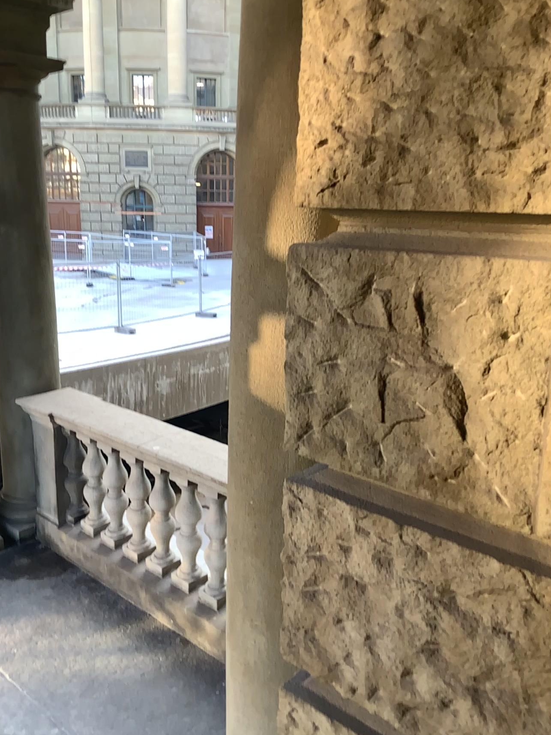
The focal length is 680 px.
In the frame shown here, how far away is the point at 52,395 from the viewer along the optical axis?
4.47m

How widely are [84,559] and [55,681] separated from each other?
96 centimetres

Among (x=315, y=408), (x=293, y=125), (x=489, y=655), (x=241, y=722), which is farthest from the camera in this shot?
(x=241, y=722)

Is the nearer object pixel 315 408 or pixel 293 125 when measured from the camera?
pixel 315 408

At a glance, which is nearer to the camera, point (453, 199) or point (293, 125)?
point (453, 199)

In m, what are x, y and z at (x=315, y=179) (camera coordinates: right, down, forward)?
(0.08, -0.36, 1.29)

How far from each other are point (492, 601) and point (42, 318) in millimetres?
3908

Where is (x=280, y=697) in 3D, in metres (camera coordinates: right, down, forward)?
(0.01, 0.79, 1.66)

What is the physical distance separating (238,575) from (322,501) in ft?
2.97

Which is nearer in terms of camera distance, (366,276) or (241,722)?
(366,276)

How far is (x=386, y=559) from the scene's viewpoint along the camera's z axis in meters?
1.34

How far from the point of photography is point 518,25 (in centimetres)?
100

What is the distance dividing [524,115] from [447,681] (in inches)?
39.4

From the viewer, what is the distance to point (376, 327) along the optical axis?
1.26 m

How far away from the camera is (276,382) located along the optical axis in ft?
6.42

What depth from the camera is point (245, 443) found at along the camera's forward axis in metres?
2.09

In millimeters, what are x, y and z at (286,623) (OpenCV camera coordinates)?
(26, 585, 1581)

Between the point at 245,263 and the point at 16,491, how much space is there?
3573 mm

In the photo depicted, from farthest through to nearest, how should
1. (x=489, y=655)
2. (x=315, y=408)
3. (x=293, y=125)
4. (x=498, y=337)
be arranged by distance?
(x=293, y=125) > (x=315, y=408) > (x=489, y=655) > (x=498, y=337)

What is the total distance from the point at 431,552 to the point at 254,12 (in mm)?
1441

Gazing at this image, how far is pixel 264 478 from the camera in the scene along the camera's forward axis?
6.81 feet

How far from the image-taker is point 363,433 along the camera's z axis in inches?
52.1

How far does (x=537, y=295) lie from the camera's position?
1041 mm
